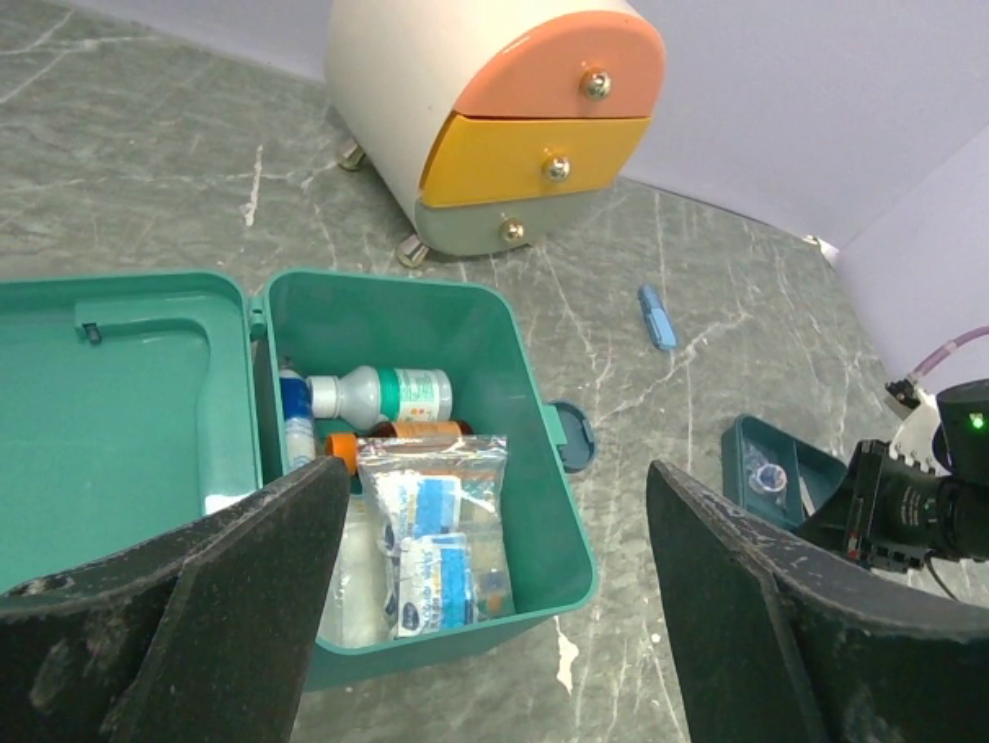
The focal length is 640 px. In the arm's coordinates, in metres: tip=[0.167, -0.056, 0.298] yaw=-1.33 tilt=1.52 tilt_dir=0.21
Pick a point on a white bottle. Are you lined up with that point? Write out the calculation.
White bottle: pixel (371, 395)
Going straight down, the gripper lands at: (347, 650)
Offset right in the picture: about 0.004 m
Offset up in the picture: about 0.187 m
Picture right, in the arm's axes = (cos(yaw), sin(yaw)) = (cos(-1.33), sin(-1.33)) = (0.238, -0.971)
Picture up, in the arm's axes = (-sin(yaw), cos(yaw)) = (0.971, 0.238)
Move = offset right * picture right + offset up * picture up = 0.004 * (0.238, -0.971) + 0.187 * (0.971, 0.238) = (0.183, 0.041) m
New position = tip + move = (0.167, -0.056) + (0.183, 0.041) = (0.350, -0.015) m
Distance to move = sqrt(0.183^2 + 0.041^2) = 0.188 m
Lined up (within 0.02 m)? 0.188 >= 0.02, so no
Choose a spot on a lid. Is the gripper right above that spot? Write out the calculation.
Lid: pixel (578, 449)
Going straight down, the gripper lands at: (347, 650)
Offset right in the picture: about 0.125 m
Offset up in the picture: about 0.141 m
Picture right, in the arm's axes = (cos(yaw), sin(yaw)) = (cos(-1.33), sin(-1.33)) = (0.238, -0.971)
Picture up, in the arm's axes = (-sin(yaw), cos(yaw)) = (0.971, 0.238)
Move = offset right * picture right + offset up * picture up = 0.125 * (0.238, -0.971) + 0.141 * (0.971, 0.238) = (0.167, -0.088) m
New position = tip + move = (0.167, -0.056) + (0.167, -0.088) = (0.334, -0.144) m
Distance to move = sqrt(0.167^2 + (-0.088)^2) = 0.189 m
Lined up (within 0.02 m)? 0.189 >= 0.02, so no
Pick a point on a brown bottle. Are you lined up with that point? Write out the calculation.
Brown bottle: pixel (338, 441)
Going straight down, the gripper lands at: (347, 650)
Offset right in the picture: about -0.011 m
Offset up in the picture: about 0.149 m
Picture right, in the arm's axes = (cos(yaw), sin(yaw)) = (cos(-1.33), sin(-1.33)) = (0.238, -0.971)
Picture up, in the arm's axes = (-sin(yaw), cos(yaw)) = (0.971, 0.238)
Move = offset right * picture right + offset up * picture up = -0.011 * (0.238, -0.971) + 0.149 * (0.971, 0.238) = (0.142, 0.046) m
New position = tip + move = (0.167, -0.056) + (0.142, 0.046) = (0.309, -0.010) m
Distance to move = sqrt(0.142^2 + 0.046^2) = 0.149 m
Lined up (within 0.02 m)? 0.149 >= 0.02, so no
